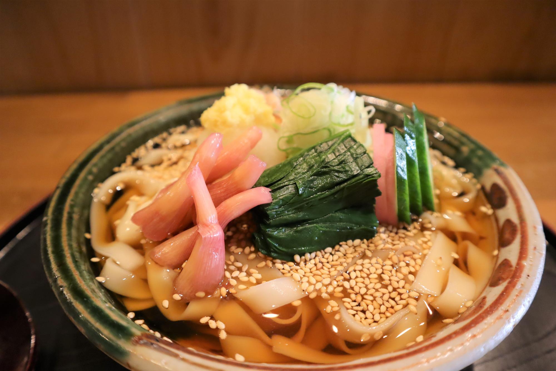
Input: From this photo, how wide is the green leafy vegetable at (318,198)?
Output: 1.7in
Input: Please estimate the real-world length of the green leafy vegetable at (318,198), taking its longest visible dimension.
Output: 2.4in
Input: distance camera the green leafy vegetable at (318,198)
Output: 7.3in
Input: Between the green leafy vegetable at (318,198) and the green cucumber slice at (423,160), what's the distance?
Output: 2.2in
